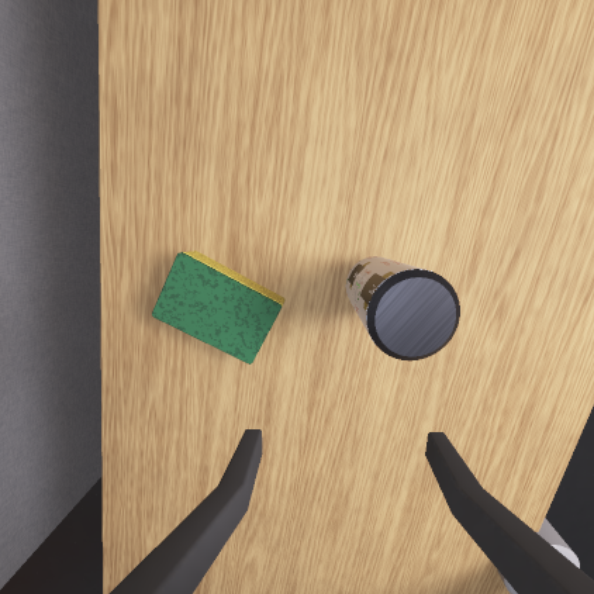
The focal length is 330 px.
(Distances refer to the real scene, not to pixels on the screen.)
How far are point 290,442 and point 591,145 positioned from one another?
393 millimetres

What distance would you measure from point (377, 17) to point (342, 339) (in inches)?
10.33

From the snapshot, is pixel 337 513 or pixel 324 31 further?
pixel 337 513

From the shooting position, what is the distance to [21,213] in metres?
0.56

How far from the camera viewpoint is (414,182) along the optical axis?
0.29 m

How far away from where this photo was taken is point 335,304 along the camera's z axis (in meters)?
0.31

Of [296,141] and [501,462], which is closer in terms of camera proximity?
[296,141]

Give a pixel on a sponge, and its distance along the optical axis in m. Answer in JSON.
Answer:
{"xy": [217, 306], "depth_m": 0.280}

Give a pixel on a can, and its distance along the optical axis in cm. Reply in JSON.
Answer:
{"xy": [403, 307], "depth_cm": 17.4}

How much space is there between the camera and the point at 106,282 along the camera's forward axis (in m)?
0.32

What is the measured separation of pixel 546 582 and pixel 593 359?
13.85 inches

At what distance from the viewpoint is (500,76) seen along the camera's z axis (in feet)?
0.90

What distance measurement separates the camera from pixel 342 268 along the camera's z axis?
1.004 ft

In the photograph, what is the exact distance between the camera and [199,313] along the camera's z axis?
28.2 cm

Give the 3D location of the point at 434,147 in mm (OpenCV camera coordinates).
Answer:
(120, -126, 285)

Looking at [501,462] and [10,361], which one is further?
[10,361]

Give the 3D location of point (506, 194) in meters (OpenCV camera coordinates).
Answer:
(0.188, -0.089, 0.287)

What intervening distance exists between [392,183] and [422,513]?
1.181ft

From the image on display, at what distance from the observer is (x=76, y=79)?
25.31 inches
